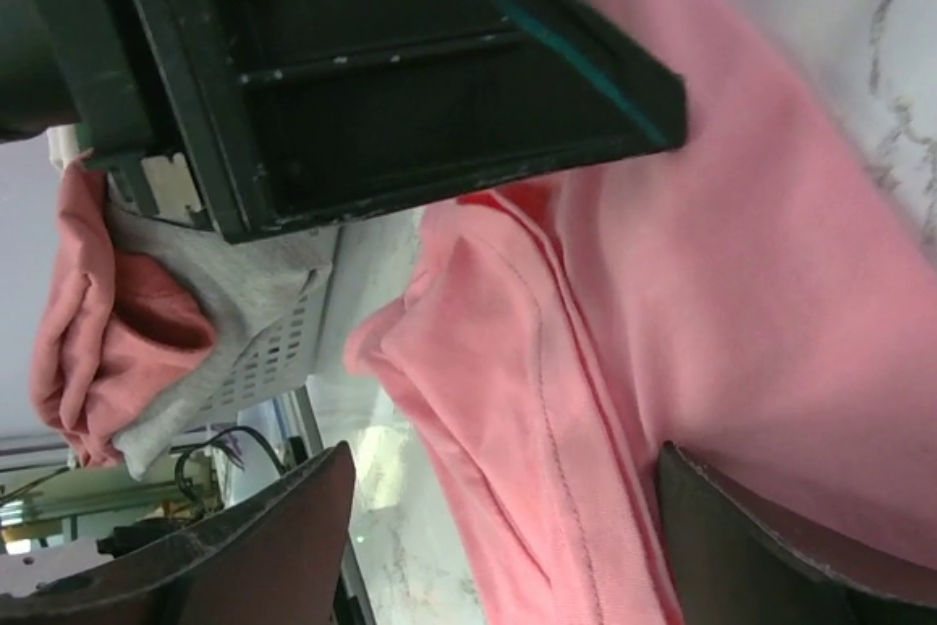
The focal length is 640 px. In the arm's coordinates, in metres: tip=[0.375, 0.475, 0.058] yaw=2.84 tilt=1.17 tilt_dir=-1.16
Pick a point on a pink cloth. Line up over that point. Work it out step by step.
Pink cloth: pixel (123, 331)
Going straight down, the gripper lands at: (569, 450)
Error right in the picture ~ -0.197 m
Error up in the picture ~ 0.029 m
Picture right, in the arm's axes = (cos(yaw), sin(yaw)) = (cos(2.84), sin(2.84)) = (-0.955, 0.297)
Picture up, in the arm's axes = (-sin(yaw), cos(yaw)) = (-0.297, -0.955)
Move = error right * picture right + error up * picture up = -0.197 * (-0.955, 0.297) + 0.029 * (-0.297, -0.955) = (0.180, -0.086) m
Target = tip + move = (0.375, 0.475) + (0.180, -0.086) = (0.555, 0.389) m
Length of the move = sqrt(0.180**2 + (-0.086)**2) = 0.199 m
Already lined up (within 0.02 m)? 0.199 >= 0.02, so no
